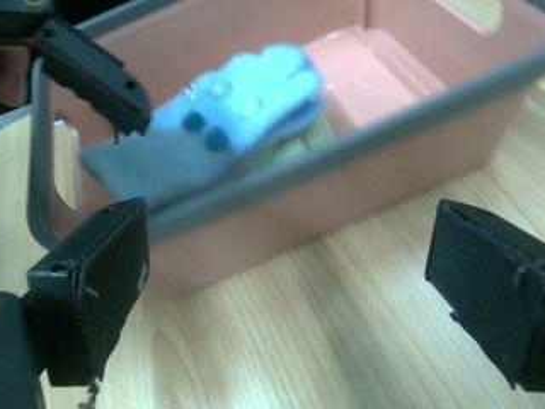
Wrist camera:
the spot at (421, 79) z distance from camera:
10.9 in
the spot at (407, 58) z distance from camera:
11.5 in
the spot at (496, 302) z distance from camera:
3.0 in
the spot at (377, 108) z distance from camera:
10.7 in
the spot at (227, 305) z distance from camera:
8.5 in
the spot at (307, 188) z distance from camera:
6.9 in
